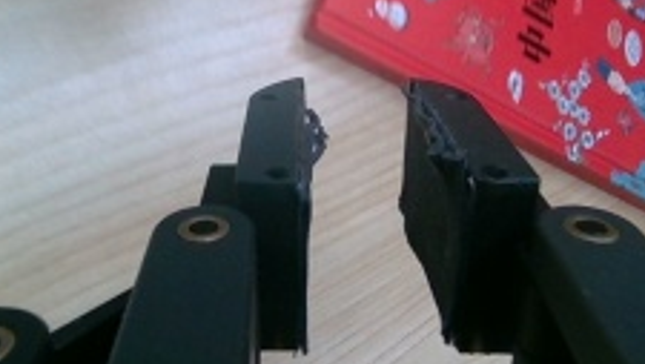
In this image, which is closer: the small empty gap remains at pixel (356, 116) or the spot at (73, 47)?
the spot at (73, 47)
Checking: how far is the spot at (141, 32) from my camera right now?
18.6 cm
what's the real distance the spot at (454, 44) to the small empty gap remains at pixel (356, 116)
4.8 cm
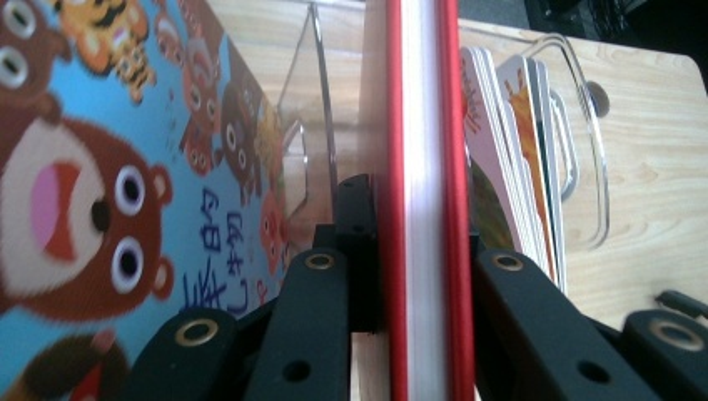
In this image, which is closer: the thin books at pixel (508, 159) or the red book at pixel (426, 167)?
the red book
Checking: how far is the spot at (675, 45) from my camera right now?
125.7 cm
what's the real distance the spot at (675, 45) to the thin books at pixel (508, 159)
156.9 cm
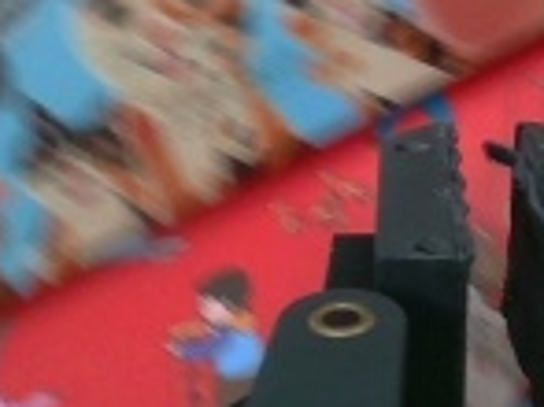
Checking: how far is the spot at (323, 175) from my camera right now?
13.3 cm
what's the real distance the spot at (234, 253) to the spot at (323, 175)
1.9 cm
